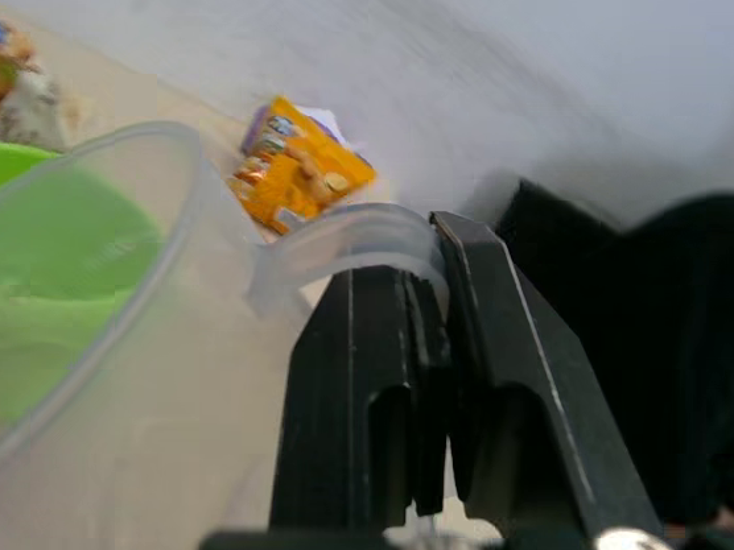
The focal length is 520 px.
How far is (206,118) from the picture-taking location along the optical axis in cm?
60.4

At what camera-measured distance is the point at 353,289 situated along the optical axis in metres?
0.070

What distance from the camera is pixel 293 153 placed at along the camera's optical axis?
50.3cm

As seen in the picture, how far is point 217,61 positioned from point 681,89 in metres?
0.680

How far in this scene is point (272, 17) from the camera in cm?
60.1

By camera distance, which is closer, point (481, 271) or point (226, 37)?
point (481, 271)

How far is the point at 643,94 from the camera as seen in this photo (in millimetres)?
765

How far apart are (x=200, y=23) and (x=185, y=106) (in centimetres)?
9.7

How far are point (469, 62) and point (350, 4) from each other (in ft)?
0.580

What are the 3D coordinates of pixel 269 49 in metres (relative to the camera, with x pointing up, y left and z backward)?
(0.274, 0.118, -0.619)

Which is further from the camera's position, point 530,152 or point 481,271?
point 530,152

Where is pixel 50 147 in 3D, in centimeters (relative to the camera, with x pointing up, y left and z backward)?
(10.1, 24.9, -40.1)

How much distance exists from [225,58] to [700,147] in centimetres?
73.9

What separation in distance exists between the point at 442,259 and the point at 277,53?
24.46 inches

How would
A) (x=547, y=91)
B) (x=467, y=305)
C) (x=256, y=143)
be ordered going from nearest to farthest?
1. (x=467, y=305)
2. (x=256, y=143)
3. (x=547, y=91)

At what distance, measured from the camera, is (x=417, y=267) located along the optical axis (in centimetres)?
7.4

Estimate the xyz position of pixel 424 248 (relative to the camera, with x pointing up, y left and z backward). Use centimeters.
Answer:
(0.4, -0.9, -7.6)

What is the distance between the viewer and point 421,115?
2.330 feet

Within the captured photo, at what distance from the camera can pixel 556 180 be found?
0.814 meters

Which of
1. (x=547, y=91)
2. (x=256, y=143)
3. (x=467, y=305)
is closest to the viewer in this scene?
(x=467, y=305)

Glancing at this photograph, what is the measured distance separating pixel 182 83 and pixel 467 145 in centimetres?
39.8

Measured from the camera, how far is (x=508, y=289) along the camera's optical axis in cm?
6.8

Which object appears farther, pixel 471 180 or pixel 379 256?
pixel 471 180
